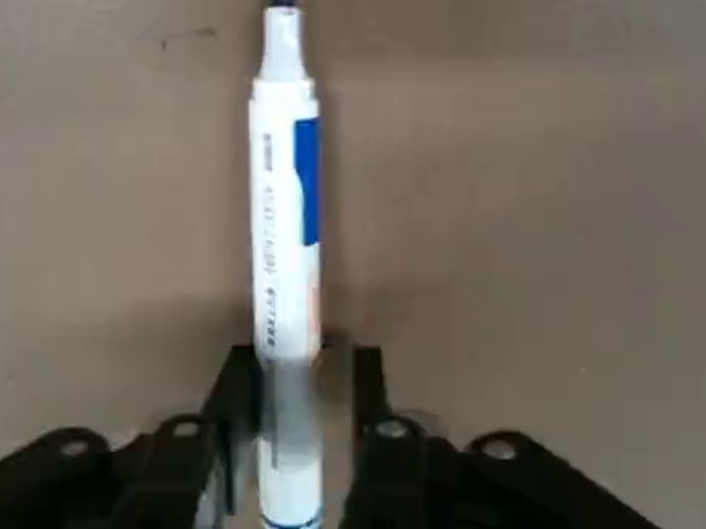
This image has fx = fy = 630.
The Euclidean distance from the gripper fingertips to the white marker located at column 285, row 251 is 4 cm.
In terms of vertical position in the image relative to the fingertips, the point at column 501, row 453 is further down.
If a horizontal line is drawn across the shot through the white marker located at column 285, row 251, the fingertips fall below it.
